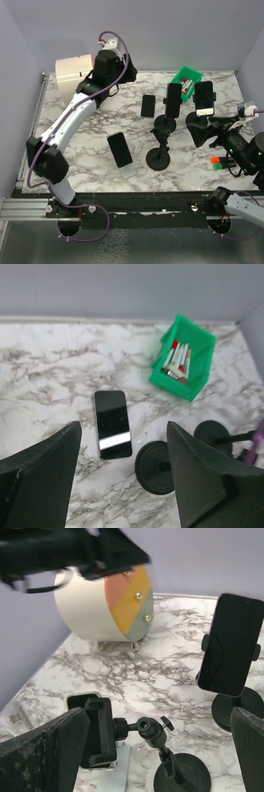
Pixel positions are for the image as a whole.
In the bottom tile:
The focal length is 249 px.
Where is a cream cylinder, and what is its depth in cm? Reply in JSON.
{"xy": [105, 607], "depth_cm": 59.3}
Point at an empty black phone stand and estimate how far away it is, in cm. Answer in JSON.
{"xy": [181, 780], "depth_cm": 47.0}
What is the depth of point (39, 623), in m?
0.848
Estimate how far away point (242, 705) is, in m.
0.527
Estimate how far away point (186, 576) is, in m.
0.800
